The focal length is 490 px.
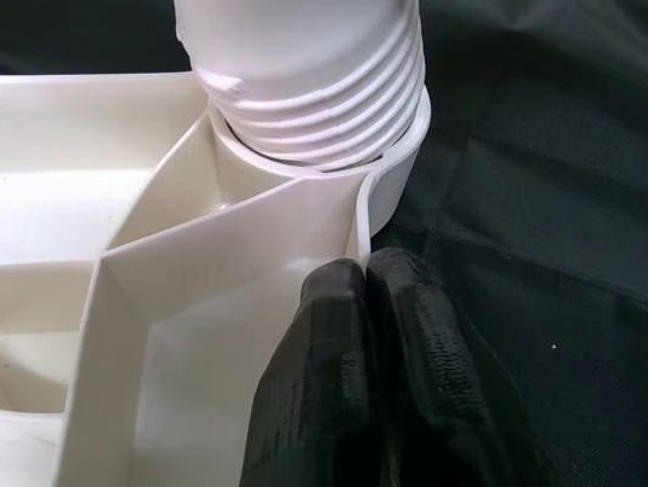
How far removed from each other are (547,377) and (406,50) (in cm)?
8.9

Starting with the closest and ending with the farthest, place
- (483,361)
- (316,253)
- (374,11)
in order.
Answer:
1. (483,361)
2. (374,11)
3. (316,253)

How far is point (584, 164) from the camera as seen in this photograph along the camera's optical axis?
158 mm

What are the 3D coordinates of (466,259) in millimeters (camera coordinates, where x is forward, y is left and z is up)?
(145, -42, -5)

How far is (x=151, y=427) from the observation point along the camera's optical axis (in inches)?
5.06

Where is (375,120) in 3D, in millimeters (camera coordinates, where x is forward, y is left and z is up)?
(111, -12, 28)

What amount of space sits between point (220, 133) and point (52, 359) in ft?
0.274

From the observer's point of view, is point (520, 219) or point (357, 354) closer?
point (357, 354)

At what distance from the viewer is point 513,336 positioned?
133mm

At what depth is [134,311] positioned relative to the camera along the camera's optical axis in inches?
5.31

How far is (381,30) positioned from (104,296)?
90mm

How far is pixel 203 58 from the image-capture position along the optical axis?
0.102 meters

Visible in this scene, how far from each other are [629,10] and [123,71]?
0.669 ft

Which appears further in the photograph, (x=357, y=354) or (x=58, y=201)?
(x=58, y=201)

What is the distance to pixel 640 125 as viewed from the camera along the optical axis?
16.3 cm

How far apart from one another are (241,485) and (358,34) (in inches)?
3.12

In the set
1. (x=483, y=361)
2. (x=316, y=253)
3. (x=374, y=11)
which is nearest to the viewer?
(x=483, y=361)

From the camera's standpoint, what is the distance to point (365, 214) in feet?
0.385

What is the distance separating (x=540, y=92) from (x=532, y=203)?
0.046 metres

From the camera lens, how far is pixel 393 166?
0.395ft

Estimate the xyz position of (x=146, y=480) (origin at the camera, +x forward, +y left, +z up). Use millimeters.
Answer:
(121, 44, -58)

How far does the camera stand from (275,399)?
6.2cm

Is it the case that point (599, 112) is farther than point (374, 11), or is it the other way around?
point (599, 112)
